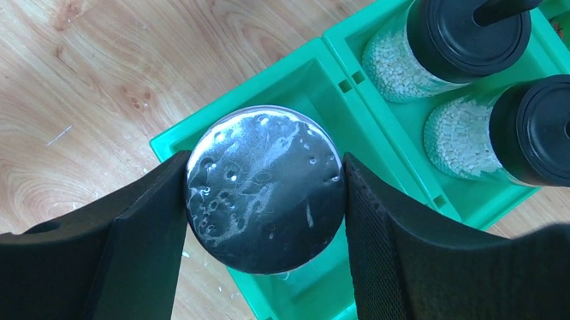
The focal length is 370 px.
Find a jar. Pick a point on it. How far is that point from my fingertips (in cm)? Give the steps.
Where the fingertips would meet: at (266, 160), depth ~ 14.9 cm
Jar: at (496, 139), depth ~ 21.3 cm
Forward = object depth - fingertip depth = 21.3 - 14.9 = 6.4 cm
Right of the fingertips ~ 13.2 cm
Down from the fingertips ~ -0.3 cm
Straight-line distance = sqrt(forward**2 + right**2 + down**2) = sqrt(6.4**2 + 13.2**2 + (-0.3)**2) = 14.7 cm
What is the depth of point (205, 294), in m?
0.279
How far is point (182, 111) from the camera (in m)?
0.292
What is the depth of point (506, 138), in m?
0.205
